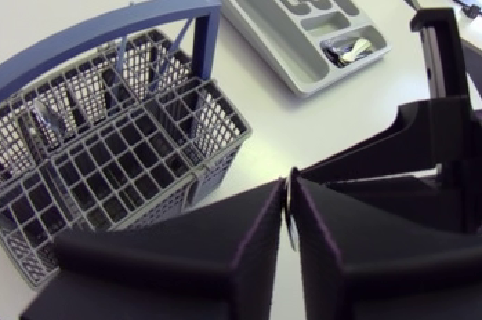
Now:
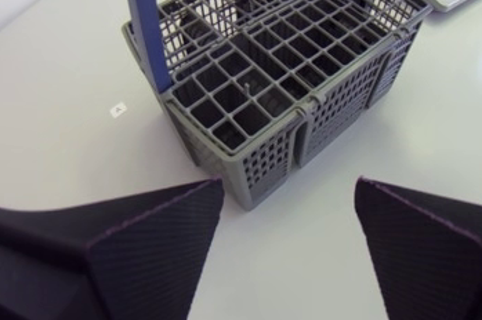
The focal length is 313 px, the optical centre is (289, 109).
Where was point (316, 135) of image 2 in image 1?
hidden
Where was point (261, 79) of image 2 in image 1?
[59, 218]
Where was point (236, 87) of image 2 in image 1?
[40, 223]
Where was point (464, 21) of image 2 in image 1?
[329, 104]
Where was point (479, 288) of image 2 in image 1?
on the gripper
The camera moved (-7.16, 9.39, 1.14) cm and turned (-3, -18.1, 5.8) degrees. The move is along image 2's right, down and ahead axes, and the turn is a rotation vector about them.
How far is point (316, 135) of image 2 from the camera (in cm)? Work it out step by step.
In image 1: hidden, so can't triangulate
Depth by eye ≈ 24.2 cm
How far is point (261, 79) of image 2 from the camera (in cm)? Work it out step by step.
In image 1: (59, 218)
Lens distortion: too large to triangulate
Depth by eye ≈ 19.1 cm
